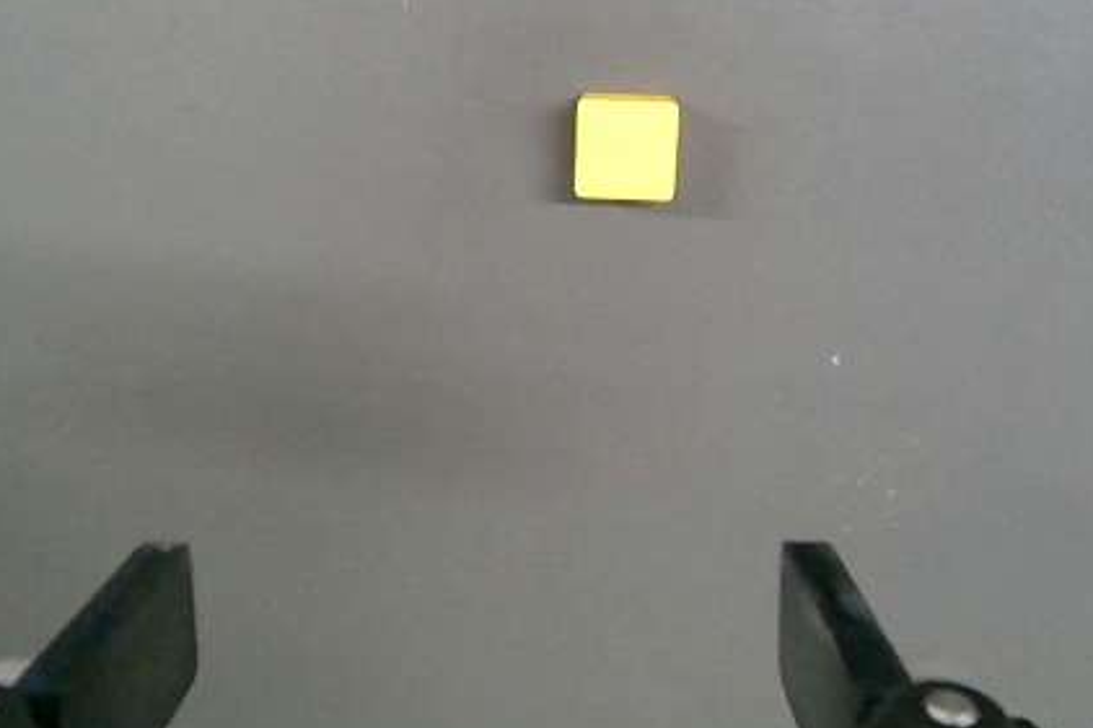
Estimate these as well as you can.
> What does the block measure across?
Around 0.05 metres, I'd say.
